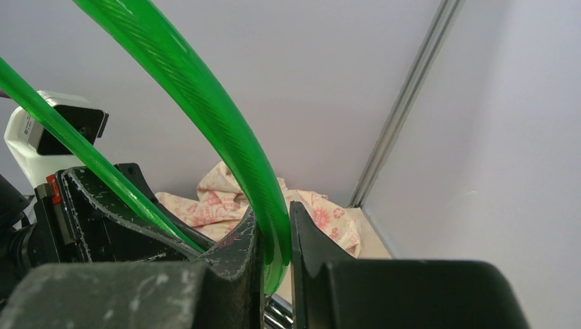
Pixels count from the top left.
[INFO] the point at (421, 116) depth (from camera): 69.9 cm
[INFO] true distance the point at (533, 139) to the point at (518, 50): 15.7 cm
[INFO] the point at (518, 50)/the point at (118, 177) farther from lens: the point at (518, 50)
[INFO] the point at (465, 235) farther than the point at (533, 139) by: 10.5 cm
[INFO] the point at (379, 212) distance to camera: 82.5 cm
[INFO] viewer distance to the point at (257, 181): 9.3 cm
